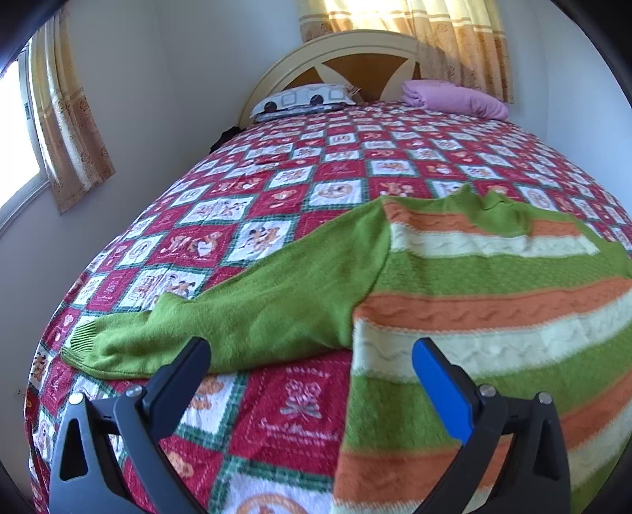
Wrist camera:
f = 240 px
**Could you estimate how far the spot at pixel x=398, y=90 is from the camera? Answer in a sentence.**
The distance from the camera to the spot at pixel x=398, y=90 comes out to 1184 mm.

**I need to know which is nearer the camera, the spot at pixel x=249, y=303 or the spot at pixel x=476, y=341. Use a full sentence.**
Of the spot at pixel x=249, y=303 and the spot at pixel x=476, y=341, the shallower in depth is the spot at pixel x=476, y=341.

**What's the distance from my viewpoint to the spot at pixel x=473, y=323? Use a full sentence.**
The picture puts the spot at pixel x=473, y=323 at a depth of 159 mm.

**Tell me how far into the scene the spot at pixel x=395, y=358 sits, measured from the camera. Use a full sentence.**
The distance from the camera to the spot at pixel x=395, y=358 is 154 mm.

